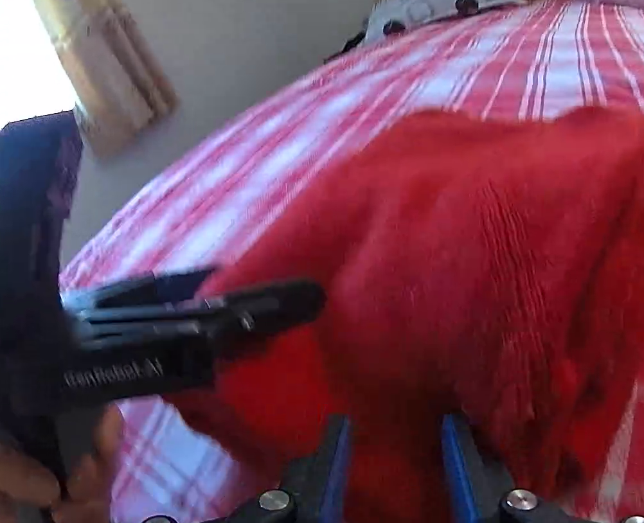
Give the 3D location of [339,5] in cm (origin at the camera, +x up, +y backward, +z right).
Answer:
(138.5, -180.4, 2.1)

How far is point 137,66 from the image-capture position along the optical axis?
4.499ft

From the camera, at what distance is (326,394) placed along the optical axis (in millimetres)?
138

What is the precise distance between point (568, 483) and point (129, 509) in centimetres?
22.0

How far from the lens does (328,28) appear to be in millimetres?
1932

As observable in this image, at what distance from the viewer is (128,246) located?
54.3cm

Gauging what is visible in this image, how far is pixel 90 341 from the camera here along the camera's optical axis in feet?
0.351

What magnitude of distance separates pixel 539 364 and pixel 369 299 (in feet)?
0.213

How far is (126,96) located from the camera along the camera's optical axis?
1332mm

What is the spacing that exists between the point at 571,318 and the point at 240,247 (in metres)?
0.289

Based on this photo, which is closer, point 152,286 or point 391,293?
point 391,293

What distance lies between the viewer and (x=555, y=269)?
9.2cm

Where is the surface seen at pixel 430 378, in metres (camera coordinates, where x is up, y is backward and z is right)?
(-0.035, -0.112, 0.032)

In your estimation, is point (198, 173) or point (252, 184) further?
point (198, 173)

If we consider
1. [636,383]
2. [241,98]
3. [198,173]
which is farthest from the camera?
[241,98]

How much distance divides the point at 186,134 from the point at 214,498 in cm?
176.8

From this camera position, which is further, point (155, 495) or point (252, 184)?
point (252, 184)

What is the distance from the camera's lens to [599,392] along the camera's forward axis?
96 millimetres

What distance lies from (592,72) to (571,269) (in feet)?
1.461

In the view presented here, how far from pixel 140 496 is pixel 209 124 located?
1810mm

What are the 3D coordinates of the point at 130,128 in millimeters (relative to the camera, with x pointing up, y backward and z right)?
(558, -1413, -793)

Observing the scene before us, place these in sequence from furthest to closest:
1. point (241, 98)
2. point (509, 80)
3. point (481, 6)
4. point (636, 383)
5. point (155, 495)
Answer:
point (241, 98)
point (481, 6)
point (509, 80)
point (155, 495)
point (636, 383)

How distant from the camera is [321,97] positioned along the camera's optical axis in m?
0.699
